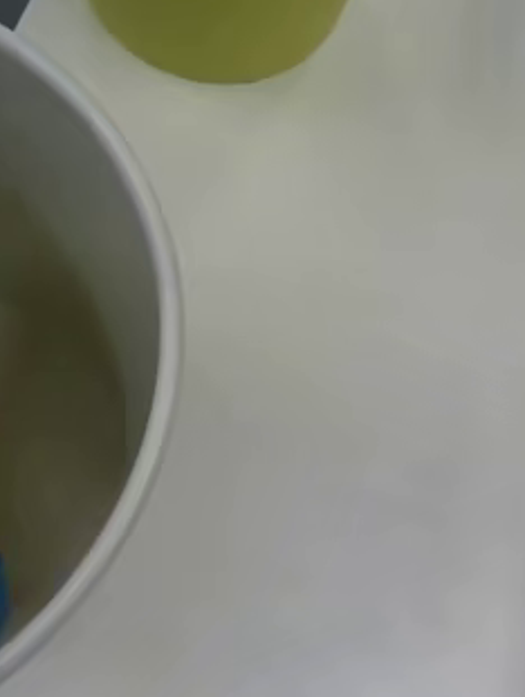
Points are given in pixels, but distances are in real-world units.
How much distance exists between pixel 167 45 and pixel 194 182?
7.4cm

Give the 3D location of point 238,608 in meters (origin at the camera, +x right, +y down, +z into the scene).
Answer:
(-0.011, 0.127, 0.436)

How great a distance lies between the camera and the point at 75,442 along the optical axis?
0.443 m

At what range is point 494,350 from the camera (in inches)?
19.11

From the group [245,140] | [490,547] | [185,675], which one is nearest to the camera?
[185,675]

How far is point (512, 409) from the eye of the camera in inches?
18.79

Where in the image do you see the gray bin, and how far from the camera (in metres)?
(140, 252), 0.253 metres

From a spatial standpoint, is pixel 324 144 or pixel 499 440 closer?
pixel 499 440

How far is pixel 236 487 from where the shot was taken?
451 mm

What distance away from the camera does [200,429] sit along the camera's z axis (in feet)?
1.498

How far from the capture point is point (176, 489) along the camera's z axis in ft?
1.468

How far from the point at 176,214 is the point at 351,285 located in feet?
0.339

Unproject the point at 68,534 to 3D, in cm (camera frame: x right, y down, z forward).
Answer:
(-9.2, 8.9, 43.2)

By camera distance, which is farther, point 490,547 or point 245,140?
point 245,140

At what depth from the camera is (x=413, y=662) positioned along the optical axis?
43.8cm

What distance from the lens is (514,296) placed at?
494 mm

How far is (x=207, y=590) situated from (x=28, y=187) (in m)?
0.218

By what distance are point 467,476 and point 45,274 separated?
0.238m
